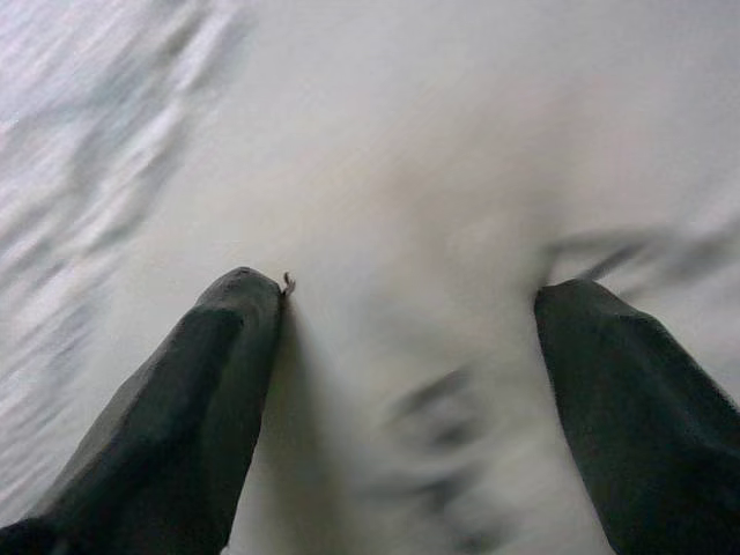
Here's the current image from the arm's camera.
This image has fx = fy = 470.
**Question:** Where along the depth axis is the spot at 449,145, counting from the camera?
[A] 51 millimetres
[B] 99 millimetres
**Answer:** B

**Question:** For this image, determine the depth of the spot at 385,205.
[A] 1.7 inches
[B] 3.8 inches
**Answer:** B

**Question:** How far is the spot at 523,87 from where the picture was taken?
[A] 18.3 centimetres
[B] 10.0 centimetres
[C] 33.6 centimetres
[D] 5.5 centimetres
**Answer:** B

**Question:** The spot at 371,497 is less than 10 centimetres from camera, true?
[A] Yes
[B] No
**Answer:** A

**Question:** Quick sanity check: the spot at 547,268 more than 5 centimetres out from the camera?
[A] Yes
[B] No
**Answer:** A

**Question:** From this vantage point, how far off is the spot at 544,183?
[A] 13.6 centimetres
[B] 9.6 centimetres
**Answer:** B

